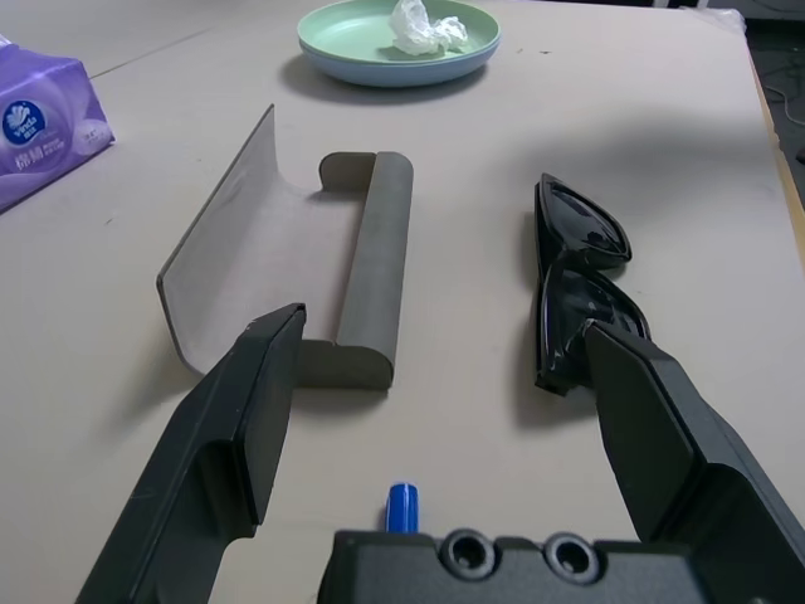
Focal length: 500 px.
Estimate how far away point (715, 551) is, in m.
0.08
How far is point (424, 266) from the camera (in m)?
0.26
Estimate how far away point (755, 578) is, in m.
0.07
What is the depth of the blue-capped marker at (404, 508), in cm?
15.6
